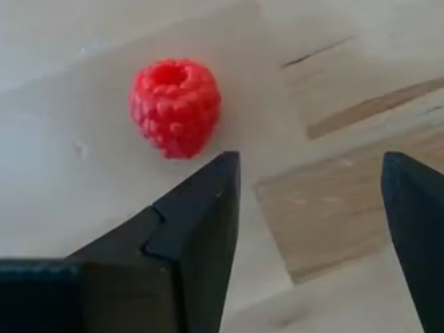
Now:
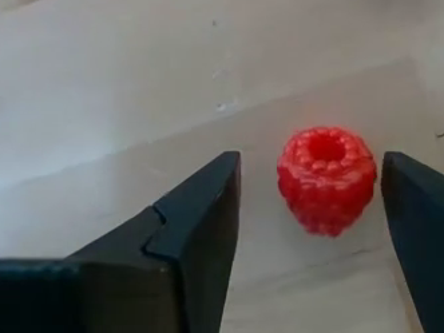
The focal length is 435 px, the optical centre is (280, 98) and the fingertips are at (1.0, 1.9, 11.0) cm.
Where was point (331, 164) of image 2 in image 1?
[171, 87]
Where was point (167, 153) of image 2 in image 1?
[36, 96]
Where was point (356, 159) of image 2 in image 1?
[197, 83]
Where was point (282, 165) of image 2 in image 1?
[132, 95]
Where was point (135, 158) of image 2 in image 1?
[4, 103]
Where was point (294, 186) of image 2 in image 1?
[140, 111]
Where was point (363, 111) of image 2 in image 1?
[215, 48]
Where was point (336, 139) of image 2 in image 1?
[180, 68]
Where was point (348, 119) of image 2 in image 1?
[200, 54]
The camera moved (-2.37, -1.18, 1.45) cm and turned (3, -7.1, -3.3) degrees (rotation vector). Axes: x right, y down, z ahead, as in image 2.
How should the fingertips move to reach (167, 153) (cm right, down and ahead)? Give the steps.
In image 1: (36, 96)
Lens distortion: small
With the camera's turn undone = (36, 96) rotated by (-3, 7.1, 3.3) degrees = (102, 107)
Parallax in x = 102 - 167 = -65 px
Pixels from centre = 102 - 280 = -178 px
Depth = (focal length * move right - pixels from centre * move ahead) / parallax = (435 * (-2.37) - (-178) * 1.45) / (-65) = (-1030.95 - (-258.1)) / (-65) = -772.85 / (-65) = 11.9 cm
Right of the camera = (x - centre x) * depth / focal length = (167 - 280) * 11.9 / 435 = -3.1 cm
Down from the camera = (y - centre y) * depth / focal length = (153 - 98) * 11.9 / 435 = 1.5 cm
Offset = (right, down, depth) - fingertips = (-3.1, 1.5, 11.9) - (1.0, 1.9, 11.0) = (-4.1, -0.4, 0.9) cm
Between the fingers? maybe
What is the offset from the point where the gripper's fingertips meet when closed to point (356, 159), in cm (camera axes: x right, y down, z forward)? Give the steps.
In image 1: (197, 83)
Lens distortion: small
With the camera's turn undone = (197, 83) rotated by (-3, 7.1, 3.3) degrees = (252, 103)
Parallax in x = 252 - 356 = -104 px
Pixels from centre = 252 - 280 = -28 px
Depth = (focal length * move right - pixels from centre * move ahead) / parallax = (435 * (-2.37) - (-28) * 1.45) / (-104) = (-1030.95 - (-40.6)) / (-104) = -990.35 / (-104) = 9.5 cm
Right of the camera = (x - centre x) * depth / focal length = (356 - 280) * 9.5 / 435 = 1.7 cm
Down from the camera = (y - centre y) * depth / focal length = (159 - 98) * 9.5 / 435 = 1.3 cm
Offset = (right, down, depth) - fingertips = (1.7, 1.3, 9.5) - (1.0, 1.9, 11.0) = (0.7, -0.6, -1.5) cm
Between the fingers? maybe
